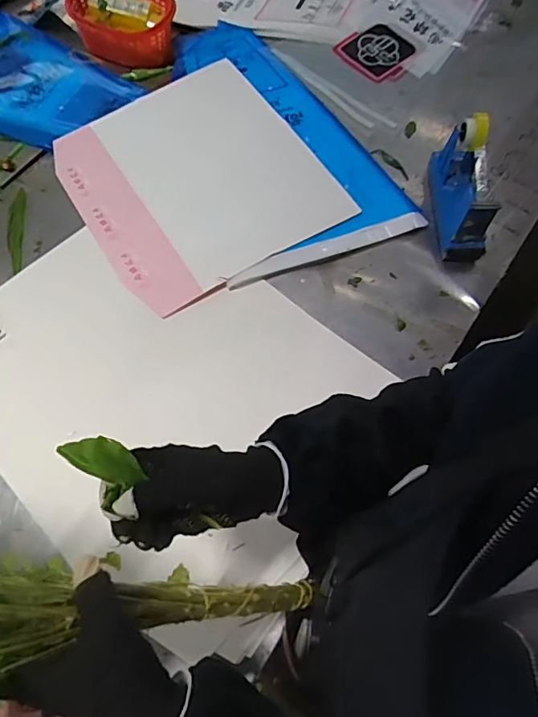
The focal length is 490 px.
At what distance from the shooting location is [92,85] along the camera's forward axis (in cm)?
98.6

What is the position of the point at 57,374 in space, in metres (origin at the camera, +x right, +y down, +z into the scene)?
(-0.314, 0.023, 0.725)

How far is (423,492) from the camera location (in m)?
0.348

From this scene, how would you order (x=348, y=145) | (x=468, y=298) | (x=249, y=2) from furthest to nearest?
(x=249, y=2)
(x=348, y=145)
(x=468, y=298)

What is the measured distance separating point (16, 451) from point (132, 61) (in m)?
0.817

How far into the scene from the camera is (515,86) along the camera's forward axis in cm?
101.5

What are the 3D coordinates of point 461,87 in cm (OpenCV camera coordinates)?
(39.4, -55.7, 100.3)

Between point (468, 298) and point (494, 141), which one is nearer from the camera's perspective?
point (468, 298)

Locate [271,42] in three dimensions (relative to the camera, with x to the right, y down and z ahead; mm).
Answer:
(6, -665, 1029)

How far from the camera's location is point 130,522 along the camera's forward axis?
0.360m

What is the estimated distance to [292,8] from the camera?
3.552 ft

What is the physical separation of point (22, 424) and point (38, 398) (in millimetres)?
43

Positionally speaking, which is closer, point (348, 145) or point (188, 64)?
point (348, 145)

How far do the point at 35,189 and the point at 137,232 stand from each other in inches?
9.03

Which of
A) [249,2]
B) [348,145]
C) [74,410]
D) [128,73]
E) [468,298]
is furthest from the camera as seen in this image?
[249,2]

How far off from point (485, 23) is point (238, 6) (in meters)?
0.559

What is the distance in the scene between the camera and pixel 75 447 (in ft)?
1.210

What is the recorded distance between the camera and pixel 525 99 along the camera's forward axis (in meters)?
1.002

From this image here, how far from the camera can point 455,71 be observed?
1023 millimetres

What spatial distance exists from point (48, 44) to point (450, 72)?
0.844m

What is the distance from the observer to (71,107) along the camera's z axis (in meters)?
0.971

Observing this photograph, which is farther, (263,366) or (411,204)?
(411,204)

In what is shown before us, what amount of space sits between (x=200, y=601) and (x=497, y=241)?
29.62 inches
